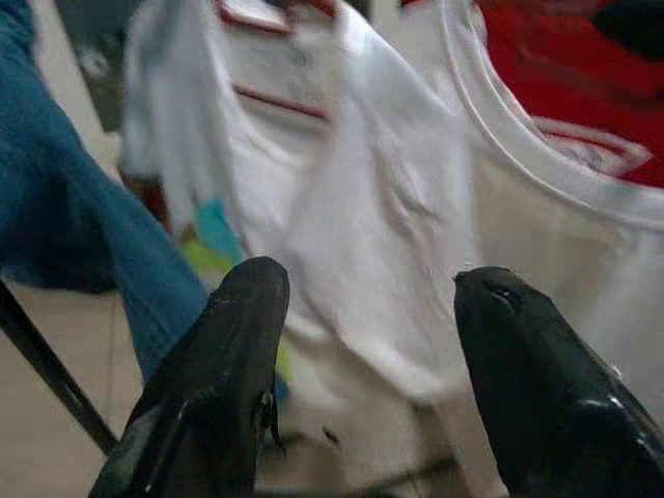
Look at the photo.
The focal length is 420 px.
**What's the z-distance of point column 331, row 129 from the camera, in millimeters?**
I'd say 338 millimeters.

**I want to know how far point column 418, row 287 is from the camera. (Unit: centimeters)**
Somewhere near 37.7 centimeters.

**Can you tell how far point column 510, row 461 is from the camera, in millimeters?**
Close to 71 millimeters.

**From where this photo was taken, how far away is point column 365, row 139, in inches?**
It's roughly 12.9 inches from the lens.

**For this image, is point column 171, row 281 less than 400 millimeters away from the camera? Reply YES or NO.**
YES

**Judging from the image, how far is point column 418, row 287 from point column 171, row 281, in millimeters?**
Just about 208 millimeters.

